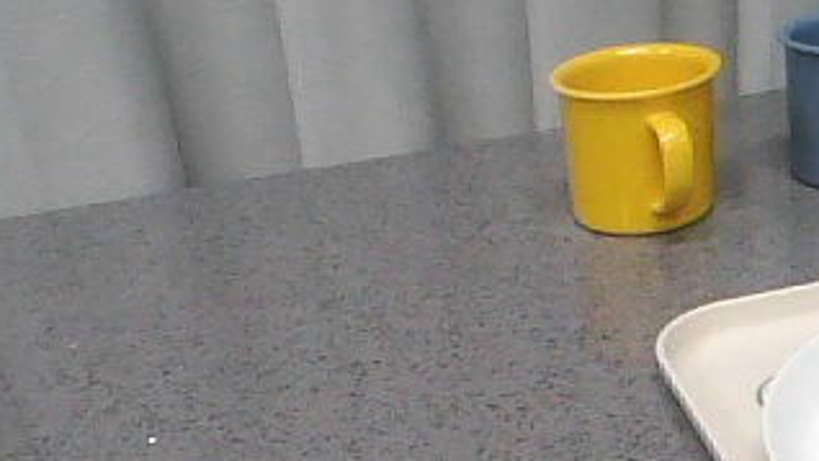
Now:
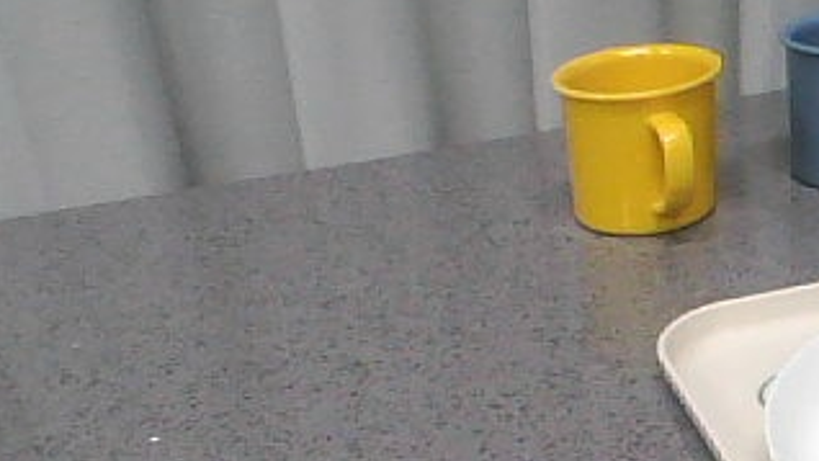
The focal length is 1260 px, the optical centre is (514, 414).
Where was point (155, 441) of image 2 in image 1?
[153, 442]
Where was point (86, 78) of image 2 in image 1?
[83, 78]
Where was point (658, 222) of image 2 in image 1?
[656, 222]
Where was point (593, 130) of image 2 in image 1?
[591, 129]
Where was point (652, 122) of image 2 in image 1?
[651, 121]
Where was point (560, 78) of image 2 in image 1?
[558, 77]
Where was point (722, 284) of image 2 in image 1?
[720, 284]
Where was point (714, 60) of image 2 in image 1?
[713, 59]
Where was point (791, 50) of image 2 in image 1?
[790, 49]
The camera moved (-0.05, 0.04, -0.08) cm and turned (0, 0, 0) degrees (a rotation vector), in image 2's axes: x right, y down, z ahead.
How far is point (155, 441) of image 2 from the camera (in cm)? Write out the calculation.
In image 1: (153, 442)
Lens distortion: small
Corrected for the turn = (153, 442) rotated by (0, 0, 0) degrees = (153, 442)
Shift in x = 153 - 155 = -2 px, too small to triangulate
Depth ≈ 46.8 cm
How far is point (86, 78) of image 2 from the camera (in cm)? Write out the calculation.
In image 1: (83, 78)
Lens distortion: small
Corrected for the turn = (83, 78) rotated by (0, 0, 0) degrees = (83, 78)
Shift in x = 83 - 86 = -3 px, too small to triangulate
Depth ≈ 68.2 cm
